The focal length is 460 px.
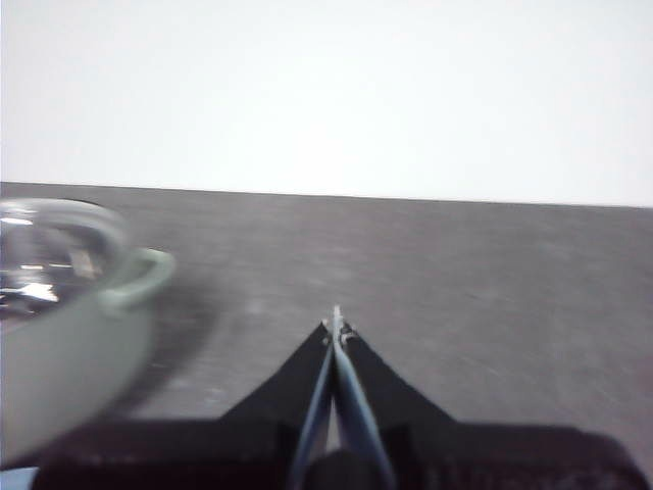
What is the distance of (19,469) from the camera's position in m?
0.345

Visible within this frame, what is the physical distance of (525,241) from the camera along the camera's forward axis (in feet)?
2.168

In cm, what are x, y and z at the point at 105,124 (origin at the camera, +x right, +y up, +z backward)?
(-39.7, 20.8, -80.2)

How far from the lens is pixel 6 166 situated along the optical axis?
34.19 inches

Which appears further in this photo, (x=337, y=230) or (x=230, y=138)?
(x=230, y=138)

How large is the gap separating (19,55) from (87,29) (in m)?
0.139

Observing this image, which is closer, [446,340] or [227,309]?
[446,340]

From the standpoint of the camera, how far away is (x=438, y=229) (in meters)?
0.702

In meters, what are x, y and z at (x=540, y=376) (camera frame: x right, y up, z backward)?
(0.194, -0.125, -0.437)

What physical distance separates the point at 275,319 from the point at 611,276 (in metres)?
0.420

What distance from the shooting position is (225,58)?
2.369 feet

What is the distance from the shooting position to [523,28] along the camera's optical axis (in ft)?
2.107

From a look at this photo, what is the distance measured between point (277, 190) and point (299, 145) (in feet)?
0.310

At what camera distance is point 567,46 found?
0.644 m

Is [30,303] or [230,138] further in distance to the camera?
[230,138]

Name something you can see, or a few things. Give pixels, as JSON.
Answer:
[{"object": "plate", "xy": [15, 478]}]

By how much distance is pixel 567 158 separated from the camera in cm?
72.1

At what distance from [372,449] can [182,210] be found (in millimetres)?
745
